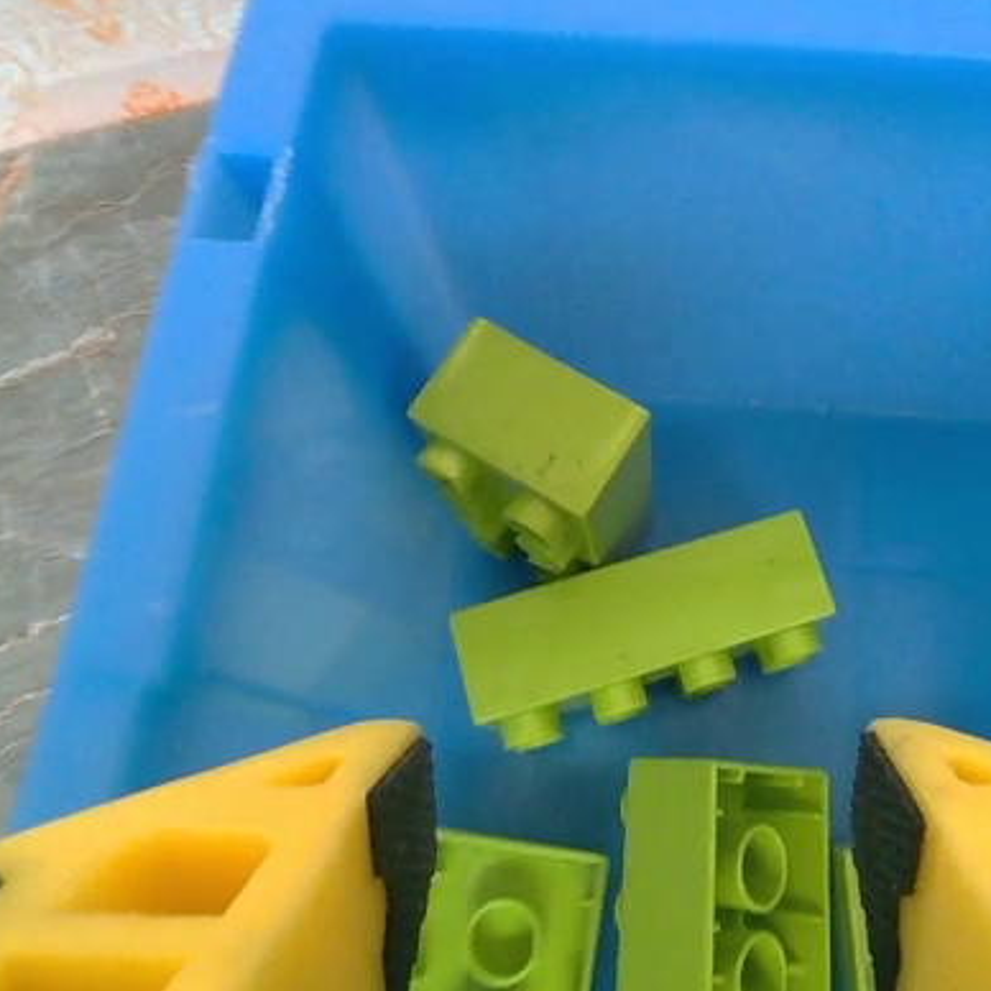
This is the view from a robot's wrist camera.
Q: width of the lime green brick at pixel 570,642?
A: 2.0 centimetres
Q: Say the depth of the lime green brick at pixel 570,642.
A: 16.8 centimetres
